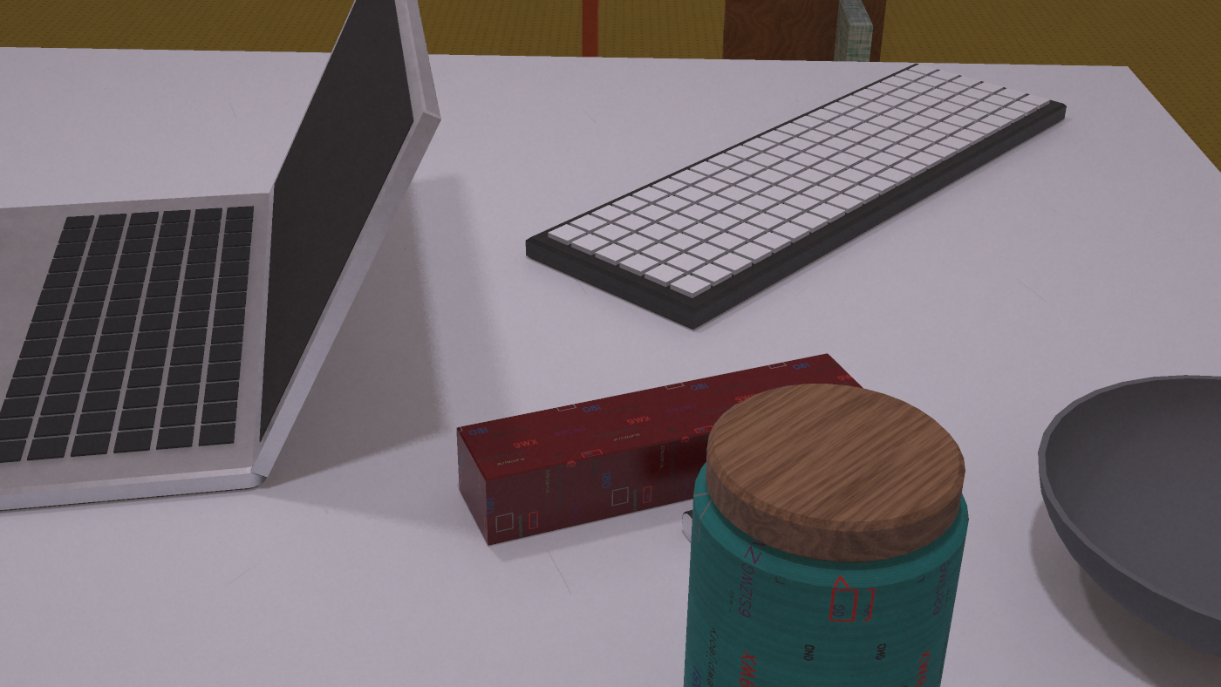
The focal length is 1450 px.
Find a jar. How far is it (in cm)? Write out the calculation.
Position in the image: (824, 543)
Opposite edges: (692, 531), (964, 546)
Size in the image = √((964 - 692)² + (546 - 531)²) = 272 px
True size ≈ 8.3 cm
Depth = focal length × true size / size in the image = 1450 × 8.3 / 272 = 44.2 cm
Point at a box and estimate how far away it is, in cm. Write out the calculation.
Position in the image: (607, 451)
Opposite edges: (651, 389), (673, 502)
Size in the image = √((673 - 651)² + (502 - 389)²) = 115 px
True size ≈ 5.4 cm
Depth = focal length × true size / size in the image = 1450 × 5.4 / 115 = 68.1 cm
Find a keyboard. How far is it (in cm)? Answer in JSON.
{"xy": [790, 193], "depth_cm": 91.8}
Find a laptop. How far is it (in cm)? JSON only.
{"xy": [204, 295], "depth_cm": 79.9}
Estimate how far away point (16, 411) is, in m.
0.70
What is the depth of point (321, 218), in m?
0.72
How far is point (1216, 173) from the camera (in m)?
1.00
